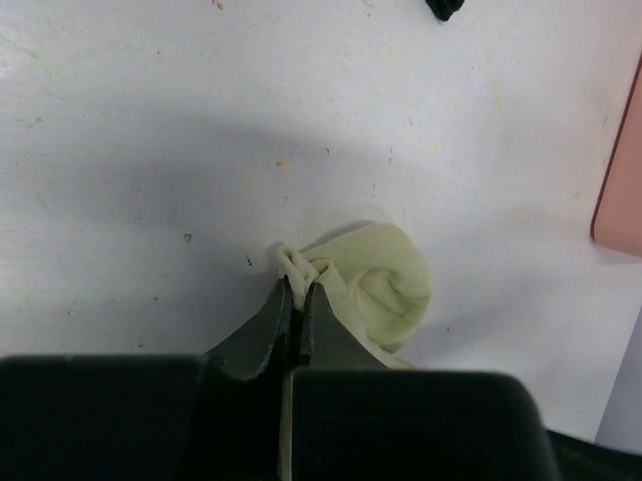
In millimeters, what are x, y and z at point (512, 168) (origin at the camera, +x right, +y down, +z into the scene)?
(119, -46, 242)

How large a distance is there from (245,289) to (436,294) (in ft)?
0.404

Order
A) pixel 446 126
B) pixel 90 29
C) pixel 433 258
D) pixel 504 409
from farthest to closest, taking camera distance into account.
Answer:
pixel 433 258 > pixel 446 126 > pixel 90 29 > pixel 504 409

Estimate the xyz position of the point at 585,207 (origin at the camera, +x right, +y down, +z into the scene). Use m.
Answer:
(0.219, -0.029, 0.321)

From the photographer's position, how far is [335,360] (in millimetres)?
77

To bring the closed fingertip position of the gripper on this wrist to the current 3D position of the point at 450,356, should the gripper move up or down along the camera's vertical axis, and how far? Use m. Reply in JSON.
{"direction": "down", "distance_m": 0.056}

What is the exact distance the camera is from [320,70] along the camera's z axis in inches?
5.81

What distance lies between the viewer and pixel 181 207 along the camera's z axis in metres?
0.130

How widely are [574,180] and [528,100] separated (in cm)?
10.1

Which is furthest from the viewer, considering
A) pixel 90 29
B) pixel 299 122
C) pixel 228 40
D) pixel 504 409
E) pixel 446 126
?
pixel 446 126

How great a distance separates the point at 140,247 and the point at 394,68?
0.411 ft

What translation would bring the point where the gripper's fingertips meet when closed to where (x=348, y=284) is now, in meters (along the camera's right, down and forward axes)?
(0.018, 0.000, 0.020)

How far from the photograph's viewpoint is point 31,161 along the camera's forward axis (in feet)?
0.341

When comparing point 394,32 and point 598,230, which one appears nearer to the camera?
point 394,32

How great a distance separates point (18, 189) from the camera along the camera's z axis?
10.4 cm

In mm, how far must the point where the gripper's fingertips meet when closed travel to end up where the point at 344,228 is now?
39

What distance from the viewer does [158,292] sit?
0.436 feet

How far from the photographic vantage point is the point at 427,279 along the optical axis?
177 mm

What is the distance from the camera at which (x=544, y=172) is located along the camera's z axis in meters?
0.266

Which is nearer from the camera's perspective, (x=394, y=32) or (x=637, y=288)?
(x=394, y=32)

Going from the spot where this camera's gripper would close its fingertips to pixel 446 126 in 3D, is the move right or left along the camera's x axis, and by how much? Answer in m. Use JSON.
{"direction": "right", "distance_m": 0.070}

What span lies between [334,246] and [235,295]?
4.5 centimetres

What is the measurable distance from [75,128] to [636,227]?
383 mm

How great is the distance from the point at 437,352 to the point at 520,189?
0.118 m

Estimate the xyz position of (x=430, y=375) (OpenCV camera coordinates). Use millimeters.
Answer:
(9, 11, 33)

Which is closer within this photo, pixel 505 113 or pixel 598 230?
pixel 505 113

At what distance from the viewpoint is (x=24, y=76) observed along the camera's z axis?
3.89 inches
